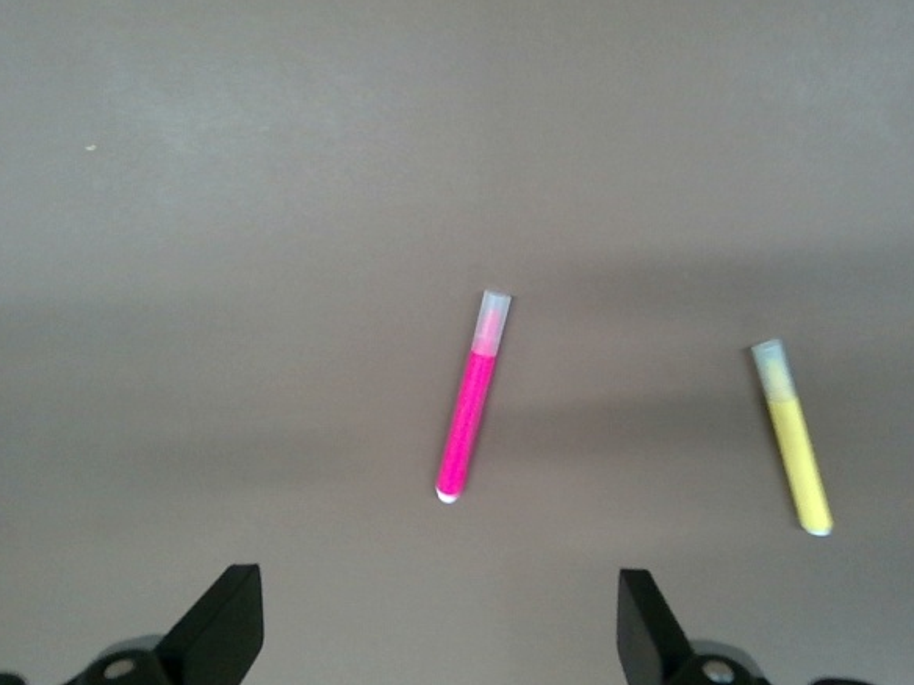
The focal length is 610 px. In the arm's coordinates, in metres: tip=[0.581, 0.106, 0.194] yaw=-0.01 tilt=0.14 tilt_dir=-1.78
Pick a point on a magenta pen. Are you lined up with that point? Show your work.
Magenta pen: pixel (479, 366)
Spot straight below the gripper: (473, 380)
Offset right in the picture ~ 0.004 m
Offset up in the picture ~ 0.009 m
Picture right, in the arm's axes = (cos(yaw), sin(yaw)) = (cos(-0.01), sin(-0.01)) = (1.000, -0.010)
Picture up, in the arm's axes = (-sin(yaw), cos(yaw)) = (0.010, 1.000)
Move = offset right * picture right + offset up * picture up = 0.004 * (1.000, -0.010) + 0.009 * (0.010, 1.000) = (0.004, 0.009) m
Goal = tip + move = (0.581, 0.106) + (0.004, 0.009) = (0.585, 0.115) m
Distance to move = sqrt(0.004**2 + 0.009**2) = 0.010 m
Lined up (within 0.02 m)? 0.010 < 0.02, so yes
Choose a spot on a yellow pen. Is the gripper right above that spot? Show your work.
Yellow pen: pixel (769, 352)
Spot straight below the gripper: (473, 380)
Offset right in the picture ~ 0.172 m
Offset up in the picture ~ 0.016 m
Picture right, in the arm's axes = (cos(yaw), sin(yaw)) = (cos(-0.01), sin(-0.01)) = (1.000, -0.010)
Picture up, in the arm's axes = (-sin(yaw), cos(yaw)) = (0.010, 1.000)
Move = offset right * picture right + offset up * picture up = 0.172 * (1.000, -0.010) + 0.016 * (0.010, 1.000) = (0.172, 0.014) m
Goal = tip + move = (0.581, 0.106) + (0.172, 0.014) = (0.753, 0.120) m
Distance to move = sqrt(0.172**2 + 0.014**2) = 0.173 m
Lined up (within 0.02 m)? 0.173 >= 0.02, so no
